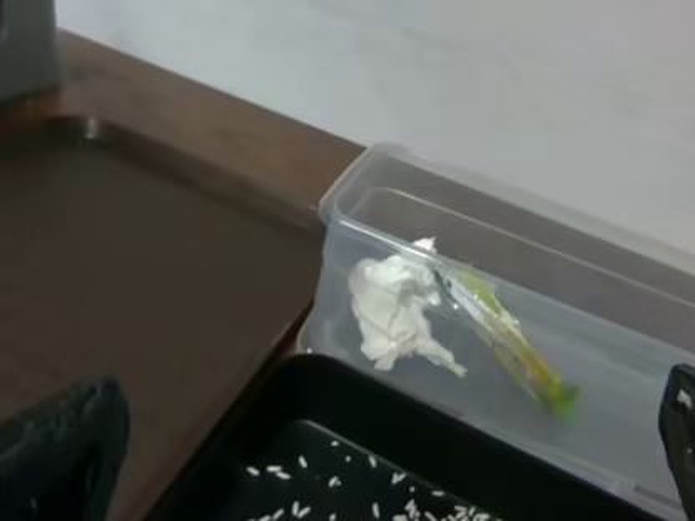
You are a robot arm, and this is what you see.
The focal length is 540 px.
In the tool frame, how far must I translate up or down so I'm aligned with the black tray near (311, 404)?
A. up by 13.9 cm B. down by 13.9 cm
B
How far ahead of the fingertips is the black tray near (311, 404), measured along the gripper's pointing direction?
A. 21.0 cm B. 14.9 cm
B
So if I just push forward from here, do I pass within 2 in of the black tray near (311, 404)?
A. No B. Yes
A
